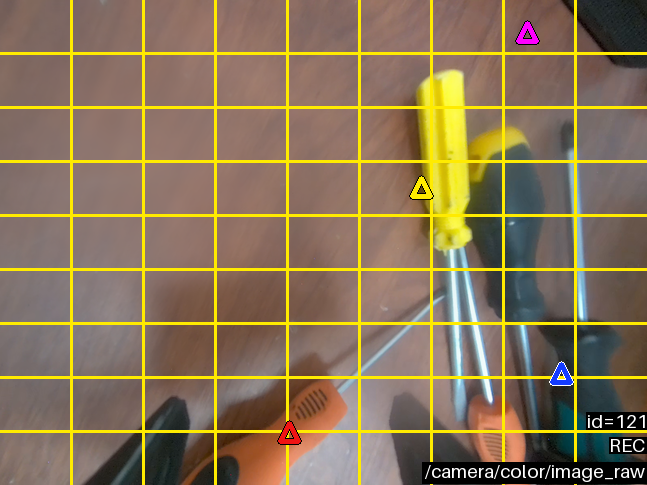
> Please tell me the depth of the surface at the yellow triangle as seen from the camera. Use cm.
13.6 cm
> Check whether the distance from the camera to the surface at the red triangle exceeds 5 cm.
yes
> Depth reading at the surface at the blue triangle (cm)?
15.9 cm
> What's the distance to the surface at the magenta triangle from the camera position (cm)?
15.3 cm
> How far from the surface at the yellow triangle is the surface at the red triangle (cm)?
11.6 cm
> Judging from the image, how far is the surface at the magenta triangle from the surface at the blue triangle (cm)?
16.7 cm
